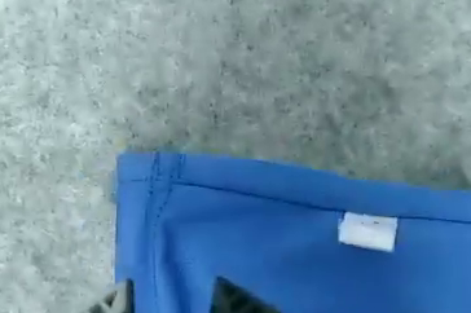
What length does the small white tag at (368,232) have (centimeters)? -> Somewhere around 1.5 cm.
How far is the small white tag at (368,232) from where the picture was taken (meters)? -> Around 0.155 m.
